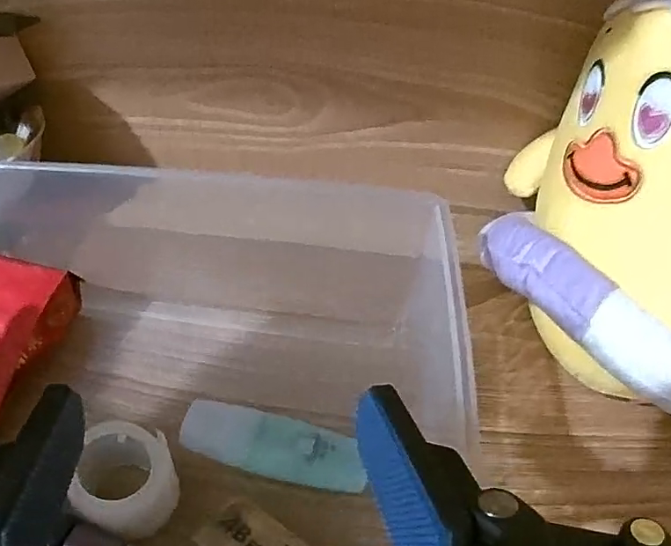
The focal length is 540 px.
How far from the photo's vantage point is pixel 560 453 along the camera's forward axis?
0.216m

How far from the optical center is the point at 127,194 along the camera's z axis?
0.215 meters

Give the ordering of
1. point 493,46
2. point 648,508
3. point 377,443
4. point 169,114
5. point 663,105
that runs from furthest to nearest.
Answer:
point 169,114
point 493,46
point 648,508
point 663,105
point 377,443

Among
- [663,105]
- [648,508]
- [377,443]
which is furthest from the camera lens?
[648,508]

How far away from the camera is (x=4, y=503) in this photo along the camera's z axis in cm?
6.6

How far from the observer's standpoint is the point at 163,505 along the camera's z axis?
0.161 m

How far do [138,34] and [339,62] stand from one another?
0.116 meters

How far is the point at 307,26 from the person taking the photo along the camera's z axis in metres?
0.272

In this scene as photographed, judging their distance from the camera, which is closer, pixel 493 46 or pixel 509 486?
pixel 509 486

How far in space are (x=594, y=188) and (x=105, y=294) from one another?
0.229 m

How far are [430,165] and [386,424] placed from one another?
240mm

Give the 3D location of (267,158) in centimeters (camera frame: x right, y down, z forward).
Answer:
(-4.0, -6.9, 32.6)

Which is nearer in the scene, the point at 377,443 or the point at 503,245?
the point at 377,443

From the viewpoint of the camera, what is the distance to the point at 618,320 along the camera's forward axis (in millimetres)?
167

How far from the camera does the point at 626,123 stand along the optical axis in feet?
0.598

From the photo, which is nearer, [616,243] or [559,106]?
[616,243]

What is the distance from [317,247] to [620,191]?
0.127m

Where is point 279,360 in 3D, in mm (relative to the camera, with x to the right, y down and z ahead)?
(-25, 39, 241)

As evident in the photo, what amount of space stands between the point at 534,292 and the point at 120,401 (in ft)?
0.569

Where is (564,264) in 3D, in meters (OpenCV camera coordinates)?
(0.084, -0.003, 0.186)

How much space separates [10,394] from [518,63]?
302mm

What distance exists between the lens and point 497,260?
0.731 feet

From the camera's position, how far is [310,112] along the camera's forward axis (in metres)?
0.305
